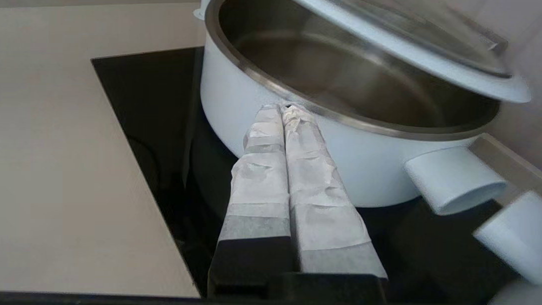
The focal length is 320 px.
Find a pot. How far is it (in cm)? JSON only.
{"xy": [395, 115], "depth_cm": 41.9}
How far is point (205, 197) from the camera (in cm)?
28.6
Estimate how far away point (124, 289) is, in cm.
21.4
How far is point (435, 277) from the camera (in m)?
0.27
